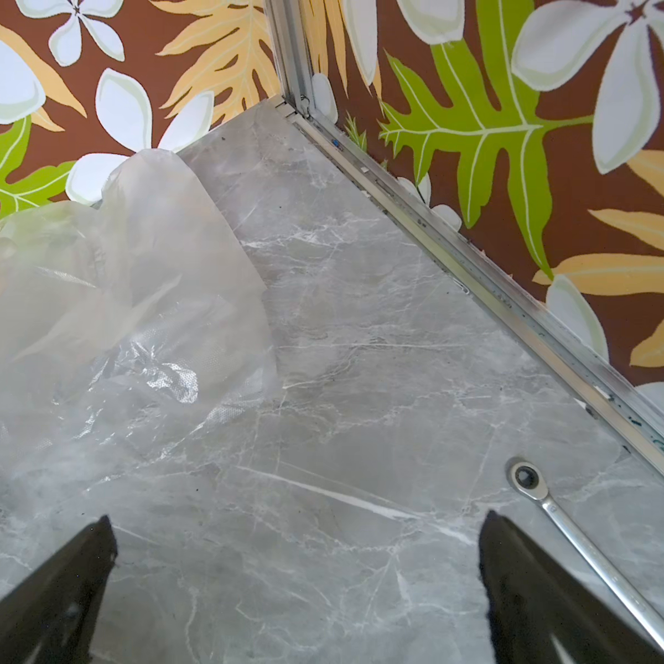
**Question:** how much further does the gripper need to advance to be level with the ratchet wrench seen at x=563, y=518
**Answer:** around 3.9 in

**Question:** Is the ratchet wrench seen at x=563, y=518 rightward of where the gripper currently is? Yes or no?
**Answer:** yes

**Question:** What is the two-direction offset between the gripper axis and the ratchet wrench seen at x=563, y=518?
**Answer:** right: 6.8 in and down: 4.5 in

